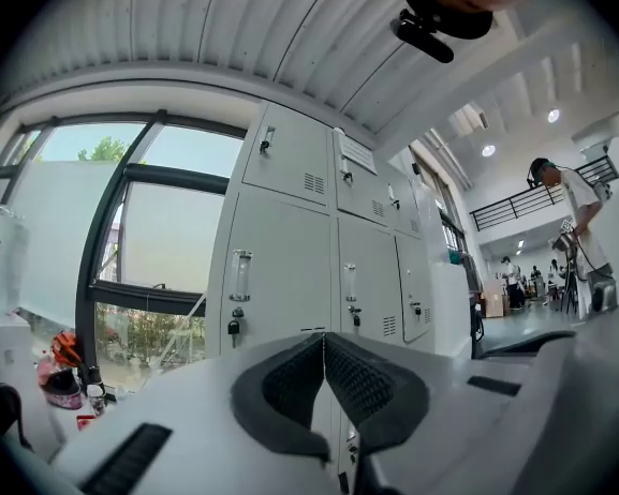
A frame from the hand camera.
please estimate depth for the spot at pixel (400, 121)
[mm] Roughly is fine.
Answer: 1258
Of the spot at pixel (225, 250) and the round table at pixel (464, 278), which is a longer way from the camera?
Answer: round table not visible
